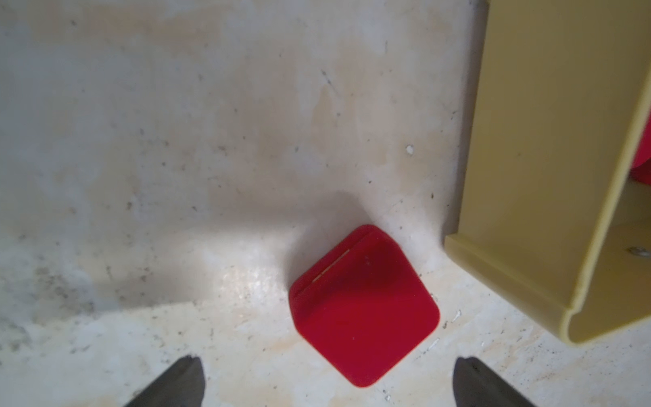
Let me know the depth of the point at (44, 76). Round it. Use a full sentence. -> Along the camera's viewing axis, the point at (44, 76) is 8 cm out.
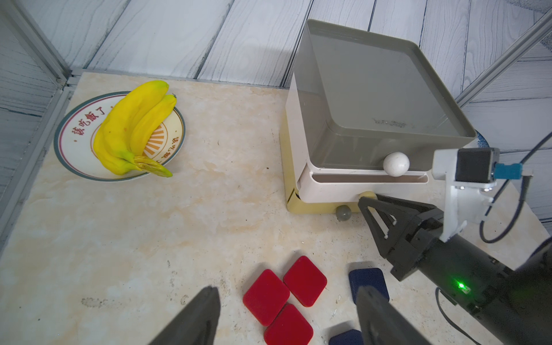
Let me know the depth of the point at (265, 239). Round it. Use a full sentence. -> Along the camera's viewing axis, the point at (265, 239) is 34 cm out.
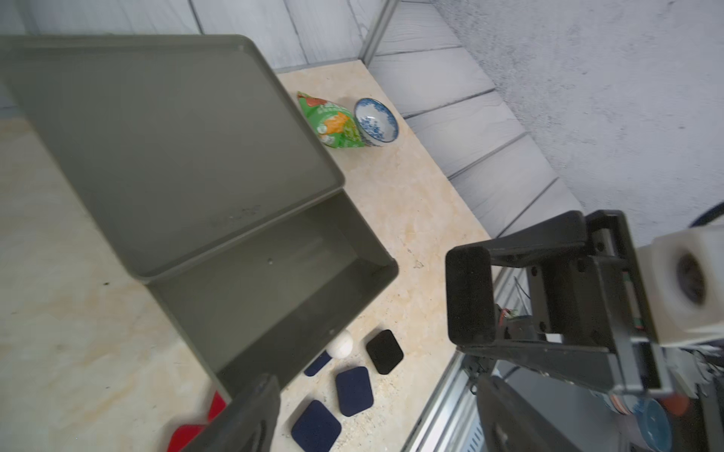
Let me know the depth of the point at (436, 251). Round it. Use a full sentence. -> Along the camera's viewing axis, the point at (436, 251) is 62 cm out.
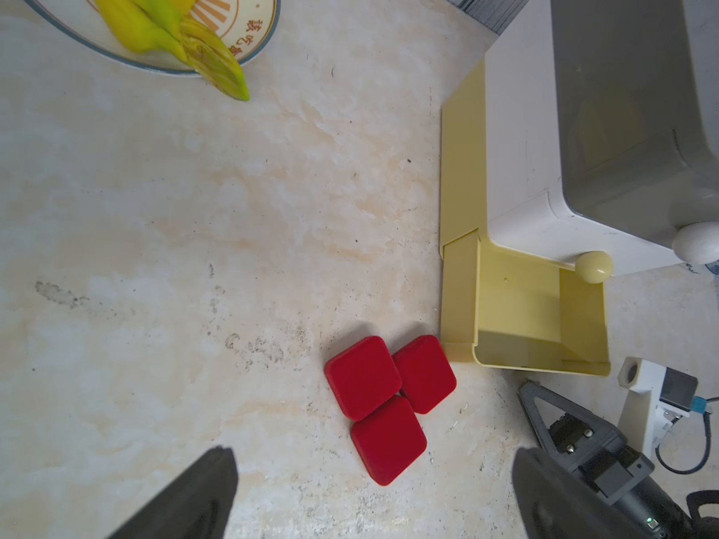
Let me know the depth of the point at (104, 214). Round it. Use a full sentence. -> Along the camera's viewing axis, the point at (104, 214) is 23 cm out.
